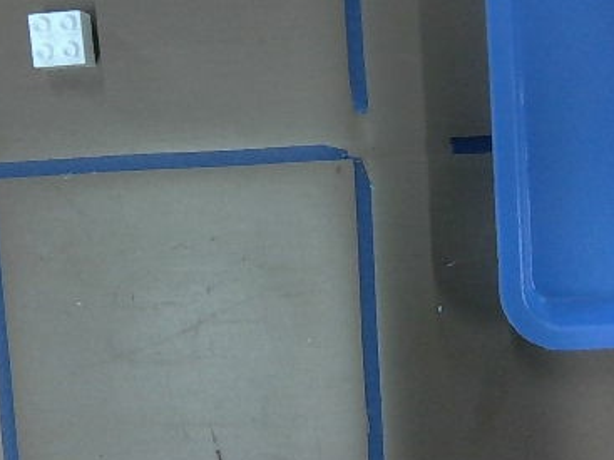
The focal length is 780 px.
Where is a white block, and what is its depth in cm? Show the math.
Position in the image: (62, 40)
Opposite edges: (30, 42), (93, 37)
Span in the image = sqrt((93 - 30)^2 + (42 - 37)^2) = 63 px
Real span: about 3.7 cm
Distance from the camera = focal length * real span / span in the image = 780 * 3.7 / 63 = 45.8 cm
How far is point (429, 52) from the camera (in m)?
0.475
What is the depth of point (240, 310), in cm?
49.8
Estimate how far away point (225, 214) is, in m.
0.492
